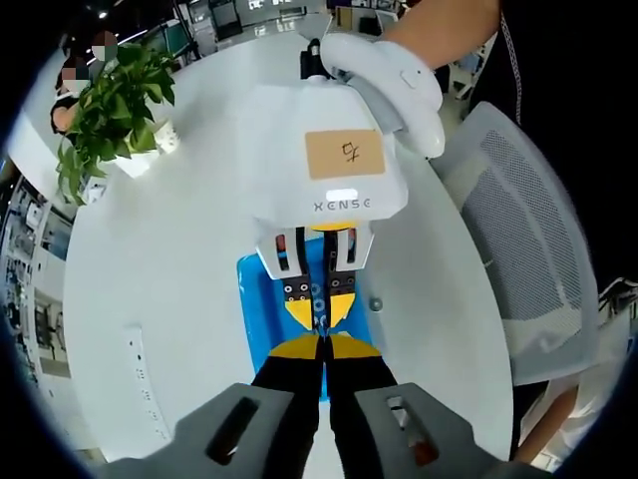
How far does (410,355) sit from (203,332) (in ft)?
0.901

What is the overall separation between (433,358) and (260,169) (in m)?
0.278

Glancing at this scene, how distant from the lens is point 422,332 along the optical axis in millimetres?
225

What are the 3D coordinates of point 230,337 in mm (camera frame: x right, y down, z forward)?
(-121, 128, 235)

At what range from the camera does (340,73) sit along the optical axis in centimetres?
6.4

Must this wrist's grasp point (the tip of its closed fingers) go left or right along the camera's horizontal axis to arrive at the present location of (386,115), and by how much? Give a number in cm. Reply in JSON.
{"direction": "right", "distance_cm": 1.9}

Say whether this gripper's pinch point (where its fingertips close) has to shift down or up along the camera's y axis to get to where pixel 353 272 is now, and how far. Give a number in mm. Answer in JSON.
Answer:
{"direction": "up", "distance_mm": 33}

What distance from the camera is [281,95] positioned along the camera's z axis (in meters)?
0.064

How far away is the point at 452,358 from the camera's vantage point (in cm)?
20.5

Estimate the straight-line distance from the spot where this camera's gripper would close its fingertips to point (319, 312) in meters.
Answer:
0.128

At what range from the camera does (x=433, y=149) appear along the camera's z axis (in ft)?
0.223

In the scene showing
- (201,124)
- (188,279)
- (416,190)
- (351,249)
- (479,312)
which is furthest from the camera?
(201,124)

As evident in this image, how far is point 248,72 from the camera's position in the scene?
55.3 centimetres

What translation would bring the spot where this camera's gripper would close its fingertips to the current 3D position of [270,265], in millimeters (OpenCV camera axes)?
(-41, -40, 31)

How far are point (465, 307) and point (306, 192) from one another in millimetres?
282

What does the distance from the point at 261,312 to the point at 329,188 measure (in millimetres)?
215

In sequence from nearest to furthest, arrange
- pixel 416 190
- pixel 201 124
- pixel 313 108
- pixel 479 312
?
1. pixel 313 108
2. pixel 479 312
3. pixel 416 190
4. pixel 201 124

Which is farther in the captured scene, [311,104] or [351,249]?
[351,249]

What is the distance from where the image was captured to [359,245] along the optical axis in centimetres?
15.2

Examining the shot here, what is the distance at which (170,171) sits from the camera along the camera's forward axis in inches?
14.44

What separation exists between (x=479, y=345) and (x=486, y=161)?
0.935 ft

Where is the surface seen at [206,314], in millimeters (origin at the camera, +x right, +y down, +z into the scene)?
(-161, 104, 248)

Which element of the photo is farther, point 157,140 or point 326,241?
point 157,140

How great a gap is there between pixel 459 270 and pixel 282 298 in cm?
24.5

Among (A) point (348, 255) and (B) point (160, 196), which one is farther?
(B) point (160, 196)

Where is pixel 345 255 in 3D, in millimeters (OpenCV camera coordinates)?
(17, 12, 153)

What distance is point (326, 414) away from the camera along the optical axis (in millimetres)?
191
